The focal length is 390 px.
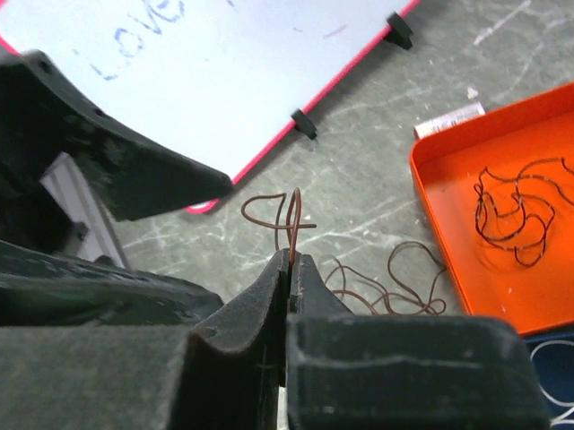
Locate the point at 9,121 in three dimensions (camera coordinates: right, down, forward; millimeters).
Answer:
(-128, -43, 185)

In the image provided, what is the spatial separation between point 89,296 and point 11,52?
410mm

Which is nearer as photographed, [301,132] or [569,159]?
[569,159]

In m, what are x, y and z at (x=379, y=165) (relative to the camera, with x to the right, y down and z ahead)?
(0.101, -0.054, 0.417)

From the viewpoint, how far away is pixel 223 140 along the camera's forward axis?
1.474ft

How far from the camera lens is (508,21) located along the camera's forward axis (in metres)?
0.42

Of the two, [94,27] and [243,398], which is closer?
[243,398]

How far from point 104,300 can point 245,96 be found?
340mm

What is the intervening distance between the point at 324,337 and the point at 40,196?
21.2cm

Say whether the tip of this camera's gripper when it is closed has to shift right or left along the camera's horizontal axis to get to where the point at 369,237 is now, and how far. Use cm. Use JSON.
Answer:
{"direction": "right", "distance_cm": 8.2}

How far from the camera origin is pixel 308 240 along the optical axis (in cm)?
41.9

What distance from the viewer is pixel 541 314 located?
315 millimetres

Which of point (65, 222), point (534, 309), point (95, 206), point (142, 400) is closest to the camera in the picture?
point (142, 400)

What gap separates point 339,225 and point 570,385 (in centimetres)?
24.1

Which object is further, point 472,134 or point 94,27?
point 94,27

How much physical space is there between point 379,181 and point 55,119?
0.988 ft

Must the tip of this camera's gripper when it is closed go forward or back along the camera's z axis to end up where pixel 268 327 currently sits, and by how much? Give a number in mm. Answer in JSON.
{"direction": "back", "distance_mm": 71}

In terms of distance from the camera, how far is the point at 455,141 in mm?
365

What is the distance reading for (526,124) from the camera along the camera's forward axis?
36.5 centimetres

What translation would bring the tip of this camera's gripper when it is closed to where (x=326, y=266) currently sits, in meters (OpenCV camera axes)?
(0.038, 0.035, 0.253)

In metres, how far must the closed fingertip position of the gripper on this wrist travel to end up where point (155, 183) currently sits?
0.12

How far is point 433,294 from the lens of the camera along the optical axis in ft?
1.16

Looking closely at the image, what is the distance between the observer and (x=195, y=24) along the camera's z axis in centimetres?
42.1

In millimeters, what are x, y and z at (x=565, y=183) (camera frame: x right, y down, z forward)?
(256, -29, 340)

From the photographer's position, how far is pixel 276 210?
0.45 meters

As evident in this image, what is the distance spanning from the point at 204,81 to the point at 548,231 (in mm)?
377

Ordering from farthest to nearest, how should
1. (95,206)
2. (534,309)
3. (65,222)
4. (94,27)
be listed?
(95,206) → (94,27) → (534,309) → (65,222)
